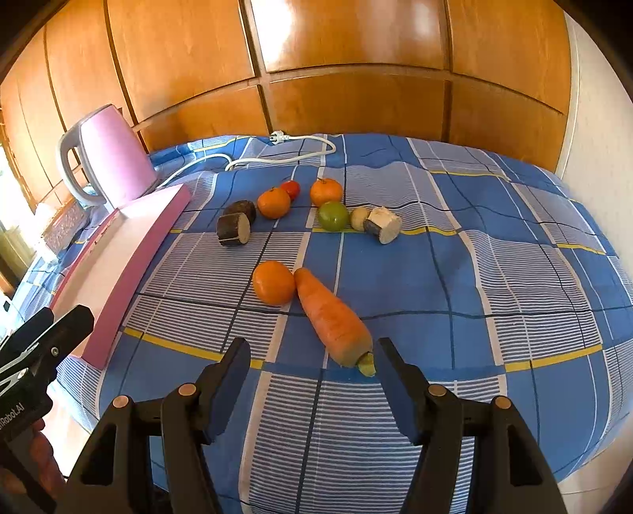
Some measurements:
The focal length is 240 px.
[request] Between the green tomato near x=332, y=214 and the carrot near x=341, y=331, which is nearer the lens?
a. the green tomato
b. the carrot
[reply] b
[request] how wide is the carrot near x=341, y=331, more than 1.1 cm?
a. No
b. Yes
[reply] b
[request] Would you mind estimating how wide the green tomato near x=332, y=214 is?
a. 1.7 cm
b. 5.7 cm
c. 3.2 cm
d. 1.0 cm
[reply] c
